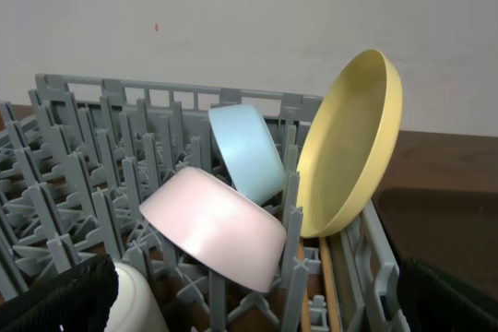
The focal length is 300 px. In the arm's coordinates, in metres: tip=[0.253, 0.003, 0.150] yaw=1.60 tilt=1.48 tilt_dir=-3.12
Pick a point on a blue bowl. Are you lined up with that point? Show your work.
Blue bowl: at (247, 151)
Where the gripper would land if lowered vertically: below the image
Offset right in the image: about -0.002 m
Offset up in the image: about 0.175 m
Image right, in the arm's axes = (cos(yaw), sin(yaw)) = (cos(1.60), sin(1.60)) = (-0.029, 1.000)
Image up, in the arm's axes = (-sin(yaw), cos(yaw)) = (-1.000, -0.029)
Move = offset right * image right + offset up * image up = -0.002 * (-0.029, 1.000) + 0.175 * (-1.000, -0.029) = (-0.175, -0.007) m
New position = tip + move = (0.253, 0.003) + (-0.175, -0.007) = (0.078, -0.004) m
Distance to move = sqrt((-0.175)^2 + (-0.007)^2) = 0.175 m
Lined up (within 0.02 m)? 0.175 >= 0.02, so no
